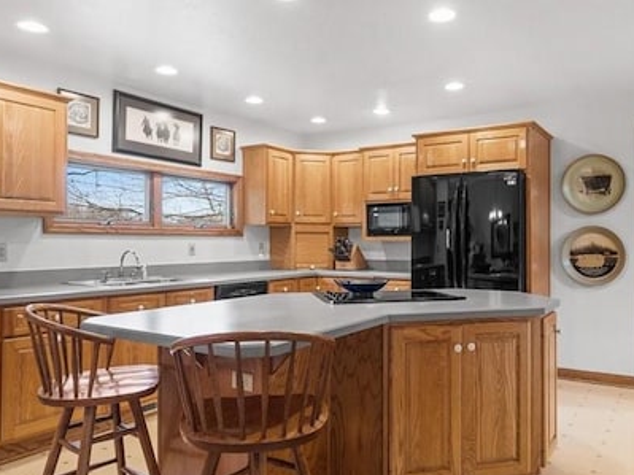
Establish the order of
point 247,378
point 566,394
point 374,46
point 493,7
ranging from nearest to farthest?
point 247,378
point 493,7
point 374,46
point 566,394

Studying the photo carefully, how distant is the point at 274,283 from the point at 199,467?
279 cm

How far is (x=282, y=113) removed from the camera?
17.6 ft

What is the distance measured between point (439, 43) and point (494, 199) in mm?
1372

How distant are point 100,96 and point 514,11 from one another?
10.0 ft

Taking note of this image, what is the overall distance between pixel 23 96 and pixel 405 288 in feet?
10.5

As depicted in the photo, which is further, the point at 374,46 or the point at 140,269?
the point at 140,269

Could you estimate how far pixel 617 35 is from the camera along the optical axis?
10.2 feet

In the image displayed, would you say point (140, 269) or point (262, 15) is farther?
point (140, 269)

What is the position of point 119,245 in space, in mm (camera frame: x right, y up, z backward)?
(-1539, -62, -4415)

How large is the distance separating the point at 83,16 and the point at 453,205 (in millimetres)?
2842

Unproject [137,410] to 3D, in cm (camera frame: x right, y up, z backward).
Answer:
(-70, -68, -219)

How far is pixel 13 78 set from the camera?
377cm

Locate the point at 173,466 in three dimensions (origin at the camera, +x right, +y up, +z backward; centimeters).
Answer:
(-59, -96, -233)

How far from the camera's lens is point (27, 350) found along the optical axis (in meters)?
3.15

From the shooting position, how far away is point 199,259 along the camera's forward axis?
16.7ft

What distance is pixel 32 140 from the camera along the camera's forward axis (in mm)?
3489

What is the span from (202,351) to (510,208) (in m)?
2.92

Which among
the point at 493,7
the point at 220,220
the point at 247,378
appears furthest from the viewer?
the point at 220,220

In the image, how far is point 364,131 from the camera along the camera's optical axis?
5.86 metres

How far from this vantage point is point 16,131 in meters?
3.41

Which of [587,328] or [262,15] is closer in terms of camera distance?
[262,15]

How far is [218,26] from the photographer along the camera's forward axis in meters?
3.18
